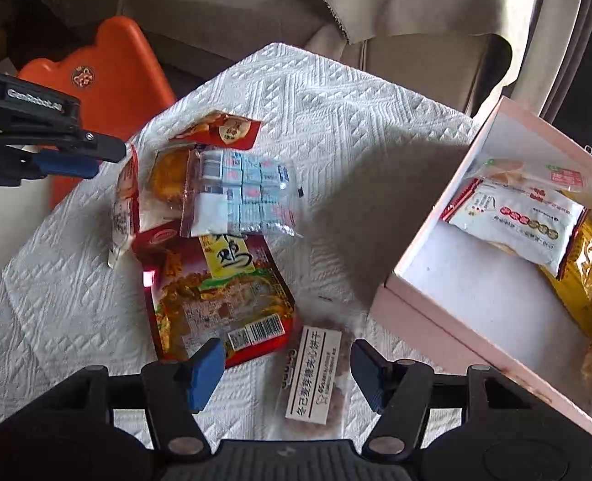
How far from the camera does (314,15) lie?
0.614 meters

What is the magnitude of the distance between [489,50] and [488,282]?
1.408ft

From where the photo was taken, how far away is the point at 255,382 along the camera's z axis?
0.668 feet

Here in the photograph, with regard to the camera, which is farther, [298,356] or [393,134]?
[393,134]

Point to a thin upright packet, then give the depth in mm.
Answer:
[124,206], 216 mm

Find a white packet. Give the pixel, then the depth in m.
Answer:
[519, 222], 0.205 m

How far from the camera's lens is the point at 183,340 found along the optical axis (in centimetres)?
20.4

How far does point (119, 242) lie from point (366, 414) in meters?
0.204

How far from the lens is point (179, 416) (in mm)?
63

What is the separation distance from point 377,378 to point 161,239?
200 millimetres

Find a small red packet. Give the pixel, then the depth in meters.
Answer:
[222, 129], 0.276 meters

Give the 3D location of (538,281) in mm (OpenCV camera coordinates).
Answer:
(189, 28, 215)

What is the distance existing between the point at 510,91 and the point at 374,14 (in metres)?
0.495

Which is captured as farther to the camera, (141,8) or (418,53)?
(141,8)

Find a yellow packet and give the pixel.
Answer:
[588, 272]

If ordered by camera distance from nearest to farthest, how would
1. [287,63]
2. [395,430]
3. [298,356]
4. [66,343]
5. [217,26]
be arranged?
[395,430], [298,356], [66,343], [287,63], [217,26]

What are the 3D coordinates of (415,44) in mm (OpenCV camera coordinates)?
(216, -357, 517)

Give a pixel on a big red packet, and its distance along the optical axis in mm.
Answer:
(215,290), 219 mm

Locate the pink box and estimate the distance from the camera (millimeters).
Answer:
(432, 327), 165 millimeters

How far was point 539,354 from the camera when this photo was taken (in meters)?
0.190

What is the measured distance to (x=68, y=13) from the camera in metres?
1.405

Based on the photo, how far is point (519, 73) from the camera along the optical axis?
673mm

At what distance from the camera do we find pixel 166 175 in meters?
0.268
